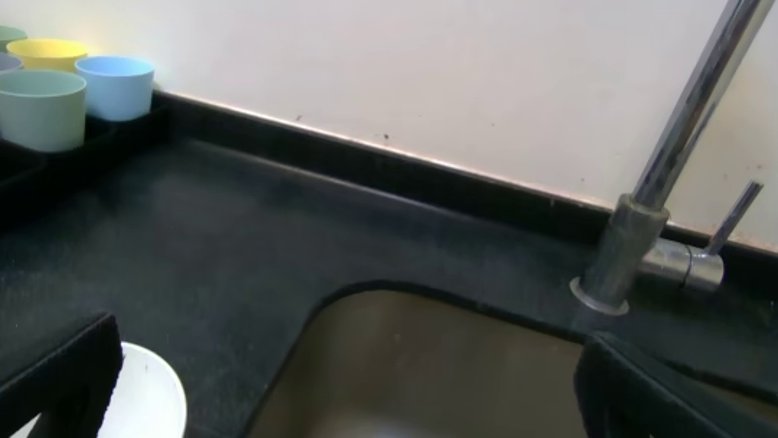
Query: in the photo, which way should the gripper shift sideways to get out of the way of the green cup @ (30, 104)?
a: right b: left
Result: a
Query: Holding the camera still, in which sideways direction must the faucet be moved to be centred in the image?
a: left b: right
Result: a
Query: Vertically in the image, from the faucet to the green cup: up or down?
a: down b: up
Result: b
Query: After a forward step of 0.2 m, would the gripper's fingertips sit short of the green cup?
a: No b: Yes
Result: b
